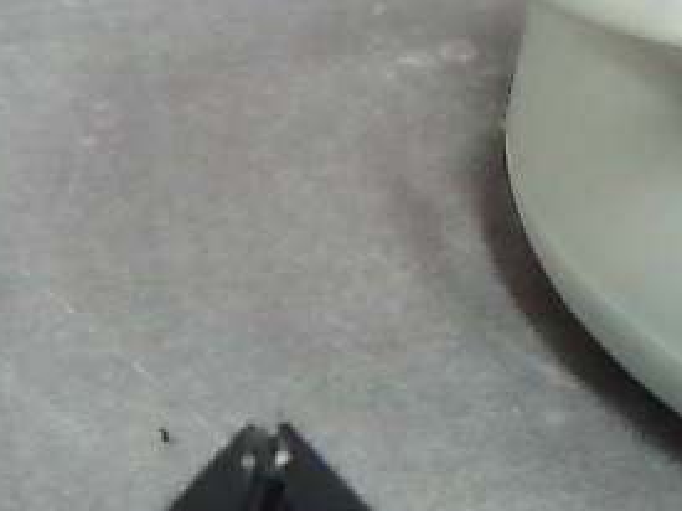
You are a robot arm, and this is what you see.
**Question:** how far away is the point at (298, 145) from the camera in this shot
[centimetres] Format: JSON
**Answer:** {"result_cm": 37.3}

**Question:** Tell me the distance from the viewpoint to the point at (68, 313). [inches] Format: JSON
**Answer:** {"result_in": 11.8}

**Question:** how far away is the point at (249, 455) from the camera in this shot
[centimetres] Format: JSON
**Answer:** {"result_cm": 12.0}

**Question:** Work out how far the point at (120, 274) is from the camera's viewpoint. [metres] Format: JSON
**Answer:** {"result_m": 0.315}

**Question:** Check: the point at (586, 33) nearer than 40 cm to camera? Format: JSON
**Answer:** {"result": true}

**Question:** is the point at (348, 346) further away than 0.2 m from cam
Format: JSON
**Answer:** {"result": true}

